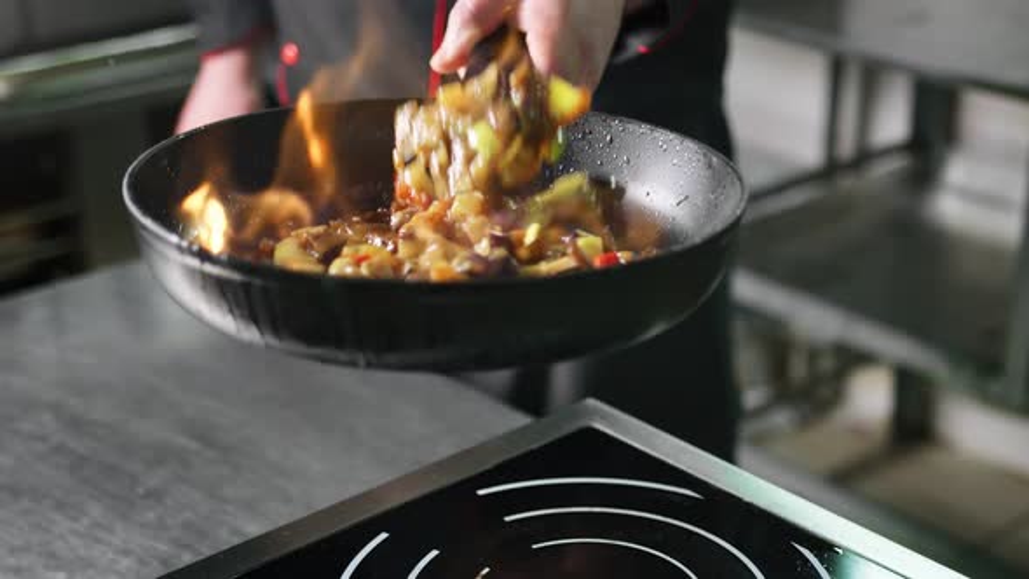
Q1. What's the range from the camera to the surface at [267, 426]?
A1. ~51.9 inches.

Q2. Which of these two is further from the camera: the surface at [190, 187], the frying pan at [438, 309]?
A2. The surface at [190, 187].

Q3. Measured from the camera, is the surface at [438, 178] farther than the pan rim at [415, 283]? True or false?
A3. True.

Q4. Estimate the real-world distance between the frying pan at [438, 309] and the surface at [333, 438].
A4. ~14.5 inches.

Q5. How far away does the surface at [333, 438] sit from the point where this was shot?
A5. ~51.2 inches.

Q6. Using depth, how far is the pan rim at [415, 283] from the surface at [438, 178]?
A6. ~7.4 inches.

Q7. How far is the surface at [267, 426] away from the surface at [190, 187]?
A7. ~9.8 inches.

